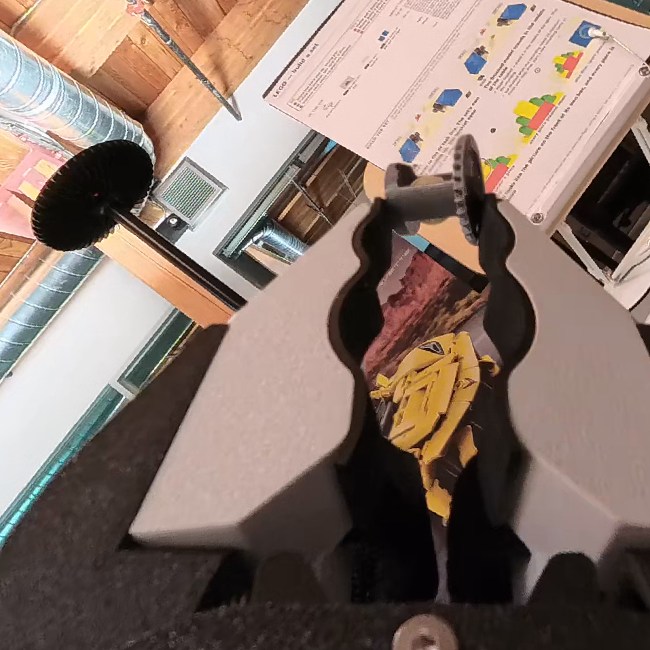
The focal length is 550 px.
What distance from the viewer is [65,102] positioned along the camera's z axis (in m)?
2.532

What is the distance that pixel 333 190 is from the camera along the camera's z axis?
486.1 cm

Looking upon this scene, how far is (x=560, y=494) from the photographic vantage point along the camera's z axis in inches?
2.57

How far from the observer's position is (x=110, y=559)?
0.229ft

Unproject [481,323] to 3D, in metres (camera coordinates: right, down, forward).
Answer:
(0.159, -0.004, 0.510)

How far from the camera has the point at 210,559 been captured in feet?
0.222

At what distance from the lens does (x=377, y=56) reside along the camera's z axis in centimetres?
68.1

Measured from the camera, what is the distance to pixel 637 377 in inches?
3.04

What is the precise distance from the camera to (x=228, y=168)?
13.906 feet

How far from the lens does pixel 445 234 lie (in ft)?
1.862
